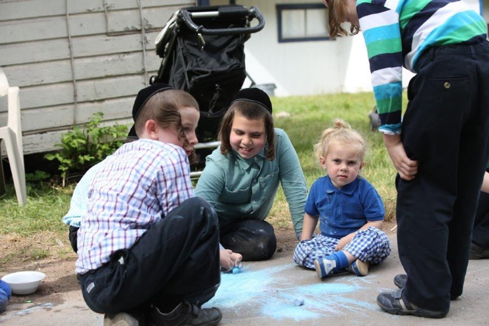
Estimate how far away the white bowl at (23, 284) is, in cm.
331.1
